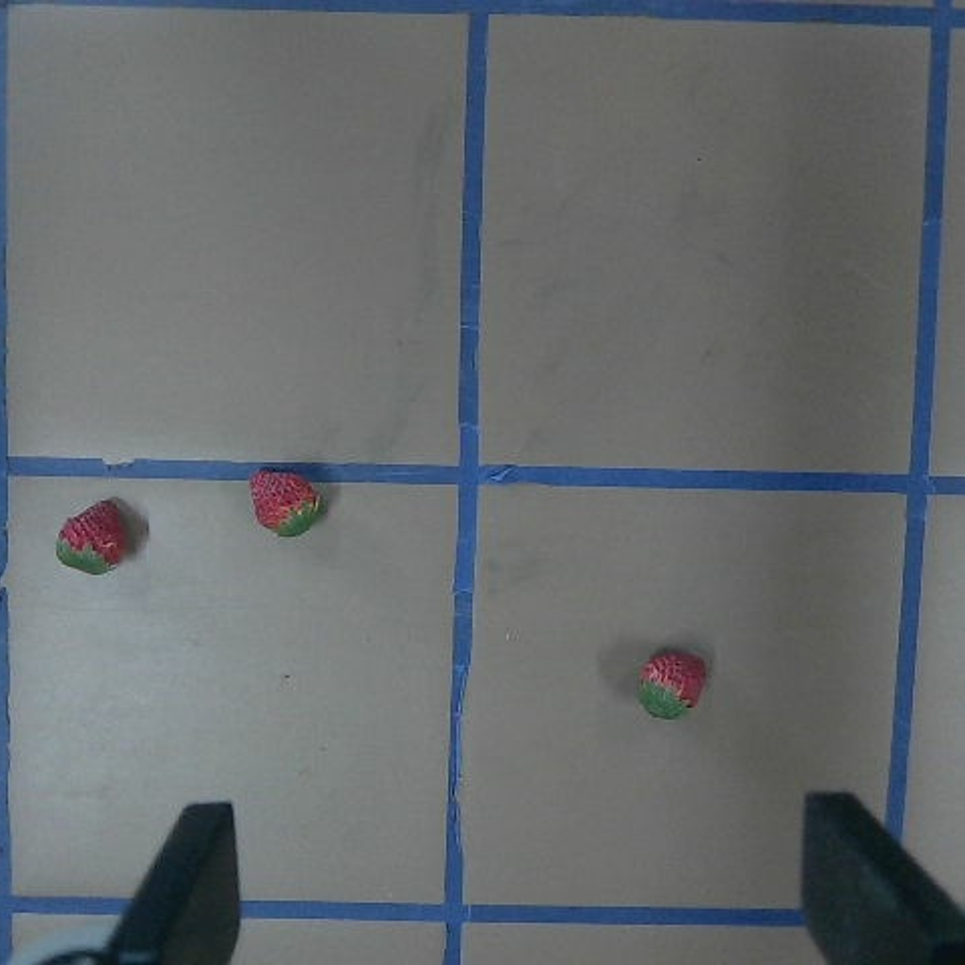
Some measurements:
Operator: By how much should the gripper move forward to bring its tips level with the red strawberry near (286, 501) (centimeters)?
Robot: 30 cm
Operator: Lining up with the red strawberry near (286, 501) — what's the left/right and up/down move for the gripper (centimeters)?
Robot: left 9 cm and up 2 cm
